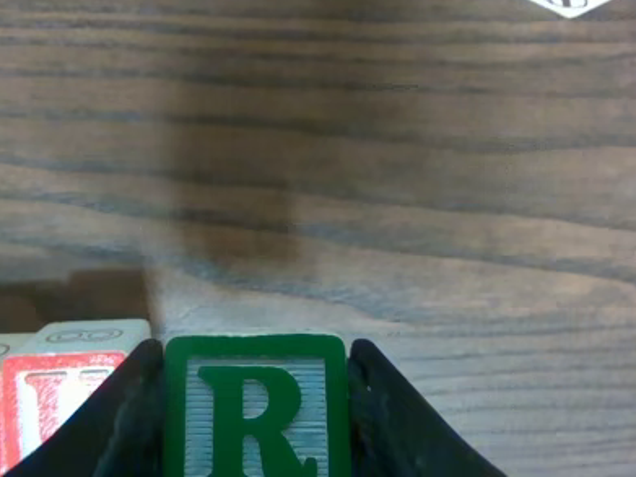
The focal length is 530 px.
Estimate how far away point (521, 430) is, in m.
0.155
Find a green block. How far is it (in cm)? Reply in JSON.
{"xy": [256, 386], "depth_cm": 8.2}
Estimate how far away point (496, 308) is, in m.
0.155
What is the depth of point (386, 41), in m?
0.153
